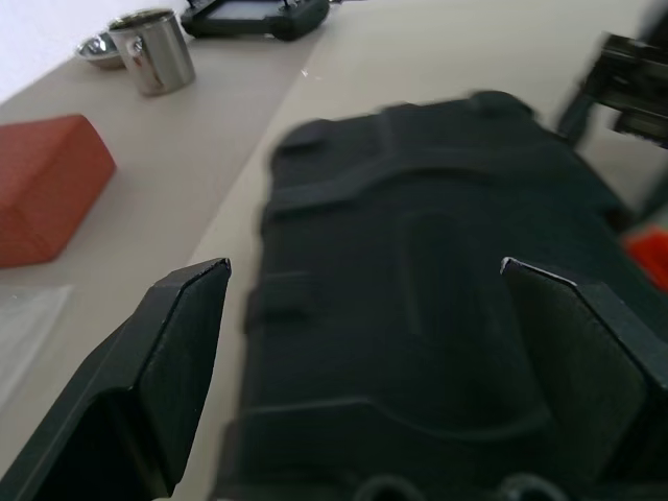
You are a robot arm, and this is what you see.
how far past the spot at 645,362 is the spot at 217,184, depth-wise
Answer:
The spot at 217,184 is 23.7 cm farther back.
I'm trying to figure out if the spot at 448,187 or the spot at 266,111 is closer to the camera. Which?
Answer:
The spot at 448,187 is closer to the camera.
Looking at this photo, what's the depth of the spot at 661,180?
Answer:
It's about 19.1 cm away.
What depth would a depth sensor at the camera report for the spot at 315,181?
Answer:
20.9 cm, roughly.
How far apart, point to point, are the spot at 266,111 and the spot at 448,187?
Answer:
Looks like 24.2 cm.
